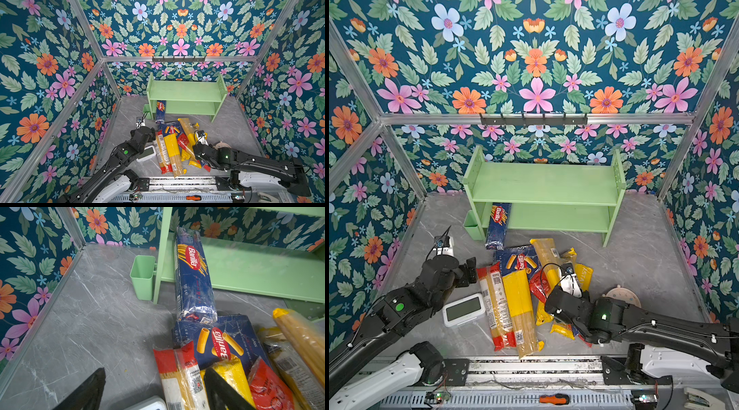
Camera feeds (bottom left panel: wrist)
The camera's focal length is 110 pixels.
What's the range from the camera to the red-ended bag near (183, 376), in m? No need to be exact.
0.21 metres or so.
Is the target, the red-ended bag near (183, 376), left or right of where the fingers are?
Pretty sure it's right.
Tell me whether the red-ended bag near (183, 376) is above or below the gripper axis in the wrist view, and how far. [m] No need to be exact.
You need 0.11 metres down.
